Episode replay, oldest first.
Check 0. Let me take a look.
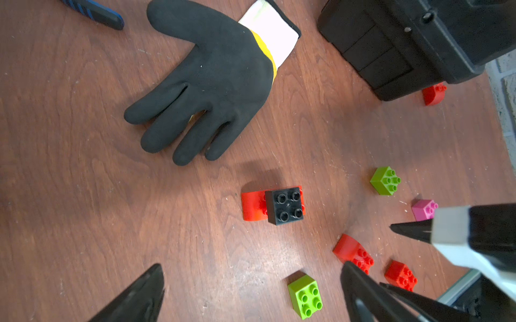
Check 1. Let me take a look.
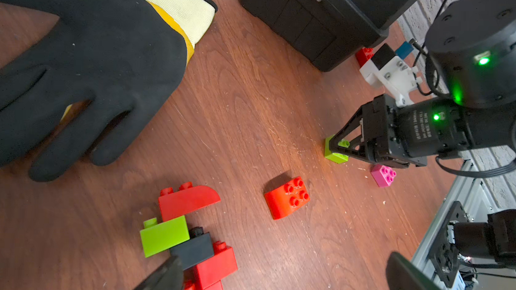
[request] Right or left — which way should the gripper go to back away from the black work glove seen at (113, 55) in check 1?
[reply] Right
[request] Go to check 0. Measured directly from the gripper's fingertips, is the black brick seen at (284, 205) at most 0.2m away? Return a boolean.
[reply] True
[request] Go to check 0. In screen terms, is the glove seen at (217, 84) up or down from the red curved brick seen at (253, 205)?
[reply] Up
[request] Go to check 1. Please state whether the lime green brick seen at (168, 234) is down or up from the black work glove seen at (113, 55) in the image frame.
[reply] Down
